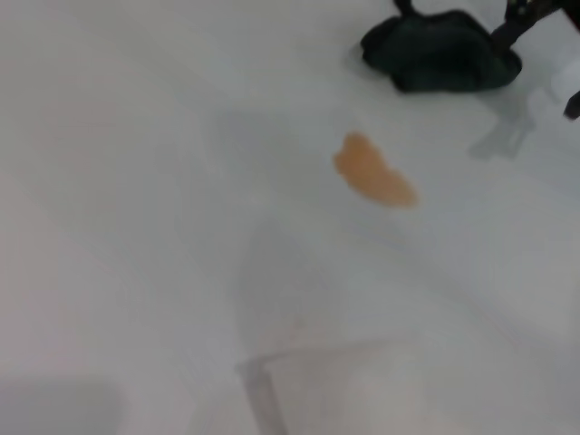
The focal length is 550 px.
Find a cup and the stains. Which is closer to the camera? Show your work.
Cup: pixel (362, 391), depth ≈ 29.9 cm
Stains: pixel (373, 178), depth ≈ 37.1 cm
Depths: 29.9 < 37.1
Closer to the camera: cup
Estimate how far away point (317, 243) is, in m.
0.34
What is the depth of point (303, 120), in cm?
37.7
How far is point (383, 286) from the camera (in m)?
0.33
